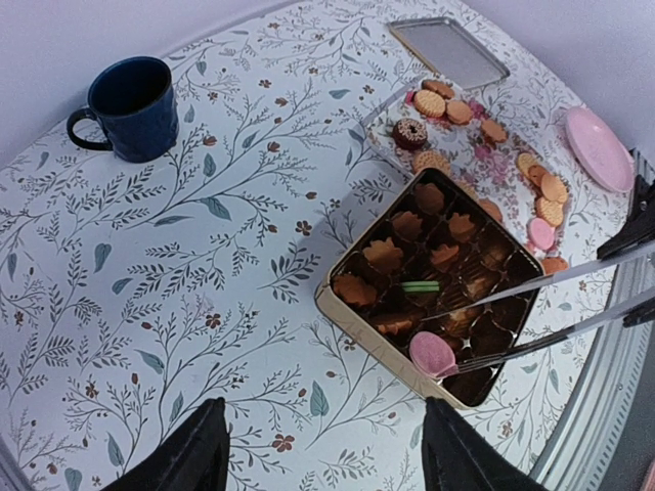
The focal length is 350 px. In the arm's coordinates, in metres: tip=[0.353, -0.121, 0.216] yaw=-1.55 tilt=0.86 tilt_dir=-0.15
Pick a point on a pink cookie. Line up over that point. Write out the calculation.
Pink cookie: pixel (539, 232)
Where the gripper would land: (280, 392)
Gap right in the picture ≈ 0.329 m
Gap up in the picture ≈ 0.179 m
Picture right, in the arm's axes = (cos(yaw), sin(yaw)) = (cos(-1.55), sin(-1.55)) = (0.021, -1.000)
Picture up, in the arm's axes = (-sin(yaw), cos(yaw)) = (1.000, 0.021)
Move = gap right × picture right + gap up × picture up = 0.329 × (0.021, -1.000) + 0.179 × (1.000, 0.021) = (0.186, -0.325) m
New position = tip + move = (0.353, -0.121) + (0.186, -0.325) = (0.539, -0.446) m
Distance to move = √(0.186² + (-0.325)²) = 0.374 m
Lined up already (within 0.02 m)? 0.374 ≥ 0.02, so no
